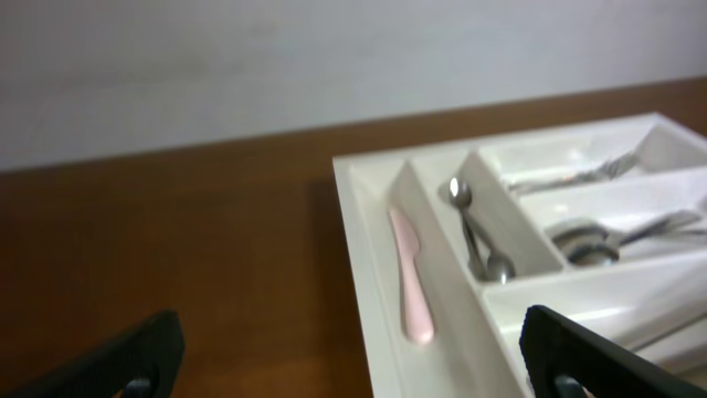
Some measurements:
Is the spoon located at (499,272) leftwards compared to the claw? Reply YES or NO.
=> NO
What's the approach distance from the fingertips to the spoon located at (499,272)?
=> 8.3 in
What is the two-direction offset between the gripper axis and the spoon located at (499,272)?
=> right: 5.5 in; down: 5.7 in
